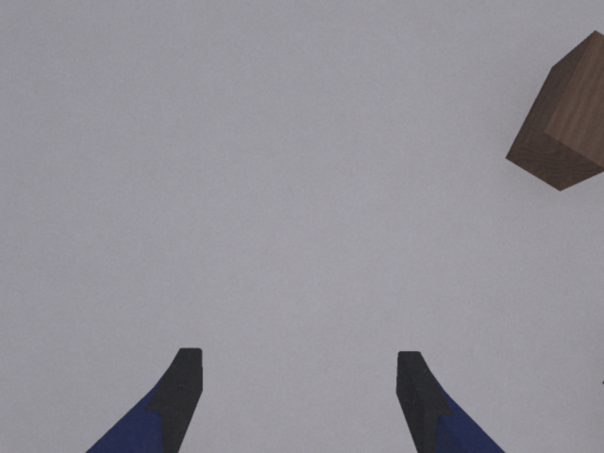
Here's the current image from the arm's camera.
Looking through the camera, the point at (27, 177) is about two hundred twelve millimetres away.
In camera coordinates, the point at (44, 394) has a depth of one hundred ninety-six millimetres.
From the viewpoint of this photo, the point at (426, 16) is two hundred forty-nine millimetres away.
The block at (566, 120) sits two hundred eleven millimetres from the camera.
